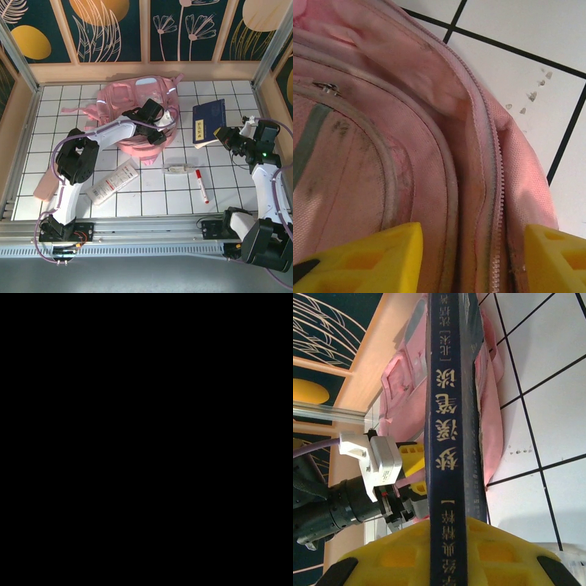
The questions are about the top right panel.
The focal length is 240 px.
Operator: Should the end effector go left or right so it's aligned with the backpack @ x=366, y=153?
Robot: left
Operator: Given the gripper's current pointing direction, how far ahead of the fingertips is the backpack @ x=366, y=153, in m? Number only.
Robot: 0.031
